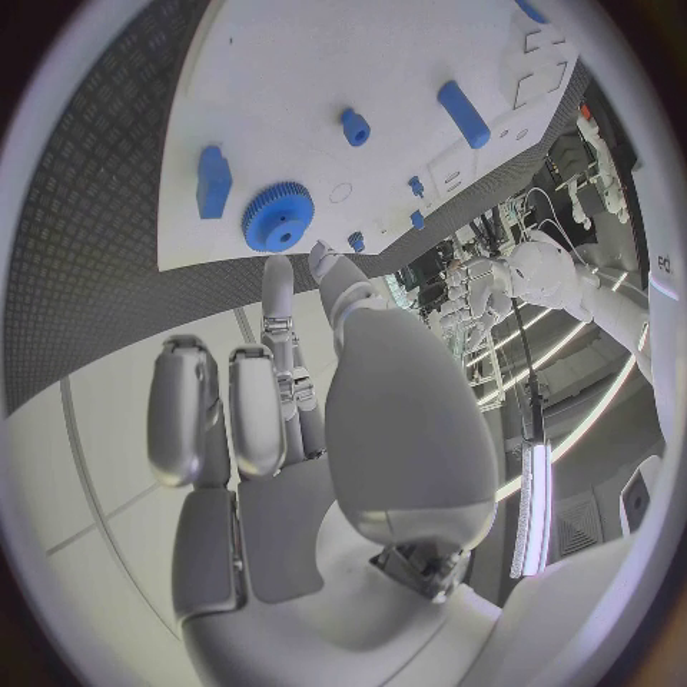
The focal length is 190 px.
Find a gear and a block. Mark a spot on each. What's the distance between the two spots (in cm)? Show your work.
Gear: pixel (275, 215), depth ~ 12.4 cm
Block: pixel (216, 178), depth ~ 6.4 cm
Offset across the image ~ 1.7 cm
Depth offset = 12.4 - 6.4 = 6.0 cm
Straight-line distance = sqrt(offset across the image**2 + depth offset**2) = sqrt(1.7**2 + 6.0**2) = 6.2 cm
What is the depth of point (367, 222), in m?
0.24
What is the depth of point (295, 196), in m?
0.12
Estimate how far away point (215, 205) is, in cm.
7.4
